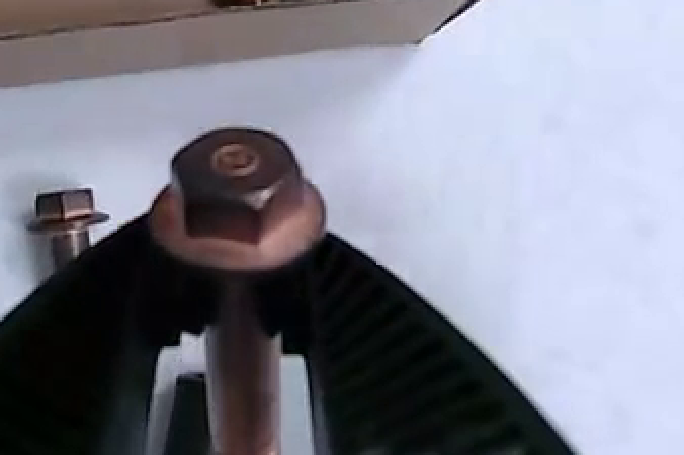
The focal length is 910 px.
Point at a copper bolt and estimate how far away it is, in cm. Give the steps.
Pixel: (65, 215)
Opposite edges: (46, 234), (93, 203)
Apparent size = sqrt((93 - 46)^2 + (234 - 203)^2) = 56 px
Real size ≈ 1.5 cm
Distance from the camera = focal length * real size / apparent size = 910 * 1.5 / 56 = 24.4 cm
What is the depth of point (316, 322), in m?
0.10
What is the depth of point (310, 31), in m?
0.25
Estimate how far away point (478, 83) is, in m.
0.28
